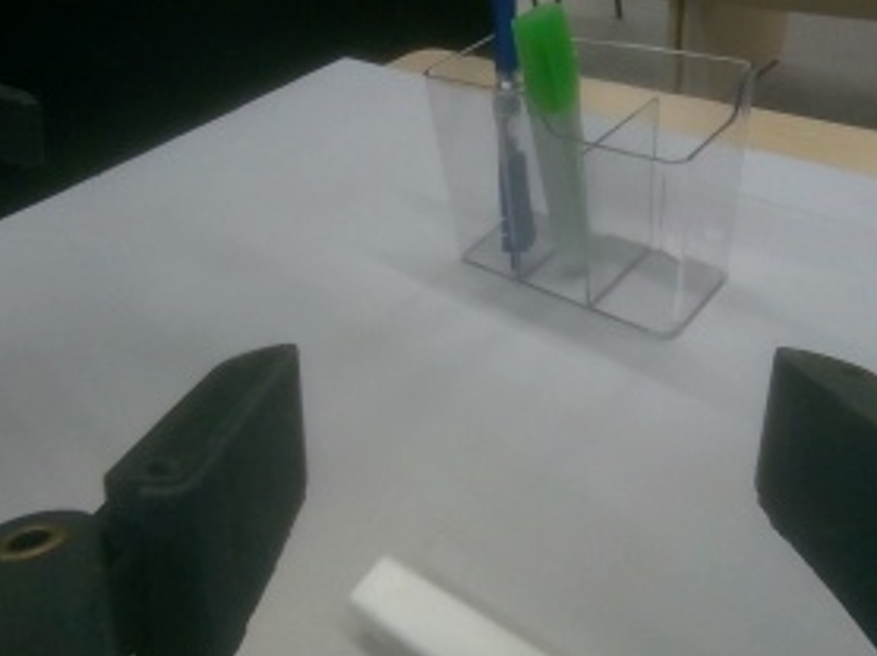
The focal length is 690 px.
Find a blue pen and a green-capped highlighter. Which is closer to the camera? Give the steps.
Blue pen: pixel (512, 184), depth: about 30.5 cm
Green-capped highlighter: pixel (541, 33), depth: about 27.6 cm
Compare the depths: 27.6 < 30.5
Closer to the camera: green-capped highlighter
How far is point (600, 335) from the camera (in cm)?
30.9
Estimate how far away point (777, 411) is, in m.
0.10
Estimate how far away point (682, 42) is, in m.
1.68
